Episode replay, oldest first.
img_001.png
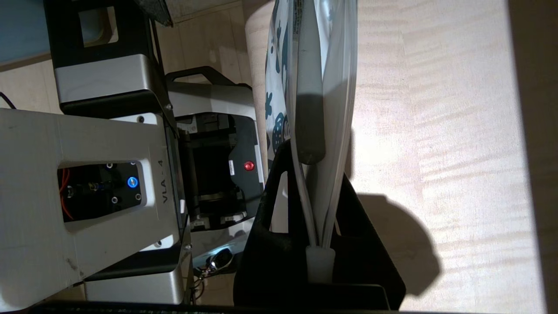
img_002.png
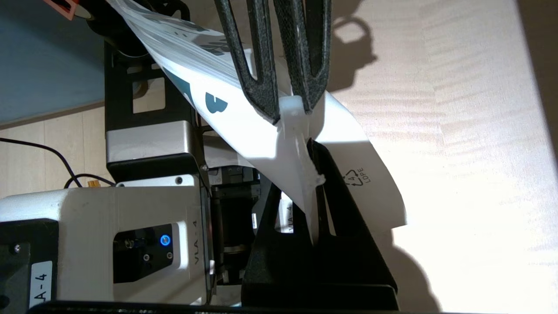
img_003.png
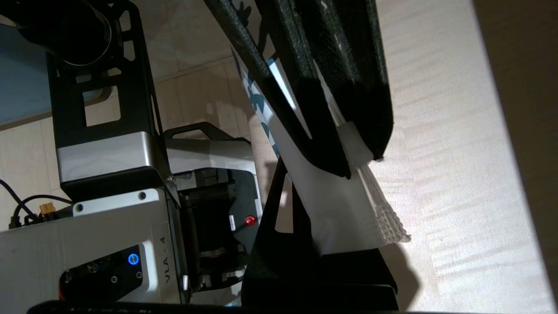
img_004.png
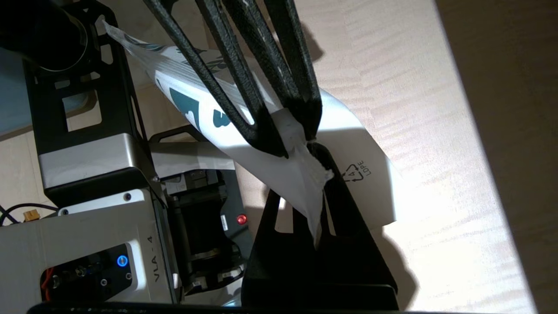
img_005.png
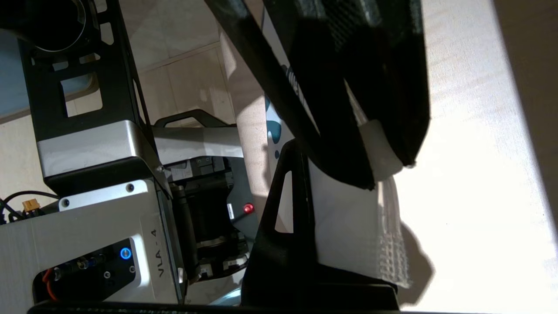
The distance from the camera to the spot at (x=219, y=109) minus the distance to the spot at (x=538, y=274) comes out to 81 centimeters.
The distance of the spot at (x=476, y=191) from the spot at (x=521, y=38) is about 11 centimeters.
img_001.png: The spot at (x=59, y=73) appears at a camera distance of 39 centimeters.
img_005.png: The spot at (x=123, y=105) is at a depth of 38 centimeters.
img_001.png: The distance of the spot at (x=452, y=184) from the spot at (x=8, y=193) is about 31 centimeters.
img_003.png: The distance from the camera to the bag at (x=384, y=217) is 8 centimeters.
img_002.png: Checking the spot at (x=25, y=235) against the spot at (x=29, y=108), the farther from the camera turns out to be the spot at (x=29, y=108).
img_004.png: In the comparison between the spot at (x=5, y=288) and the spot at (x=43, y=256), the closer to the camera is the spot at (x=5, y=288).
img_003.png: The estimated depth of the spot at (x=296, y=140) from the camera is 7 centimeters.
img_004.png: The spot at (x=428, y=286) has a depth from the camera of 22 centimeters.
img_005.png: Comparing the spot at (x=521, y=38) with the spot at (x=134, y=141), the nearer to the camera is the spot at (x=521, y=38).
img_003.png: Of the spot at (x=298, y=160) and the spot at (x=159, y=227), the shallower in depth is the spot at (x=298, y=160).
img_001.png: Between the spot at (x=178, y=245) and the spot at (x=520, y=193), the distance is 40 centimeters.
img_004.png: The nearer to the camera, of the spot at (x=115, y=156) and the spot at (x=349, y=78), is the spot at (x=349, y=78).
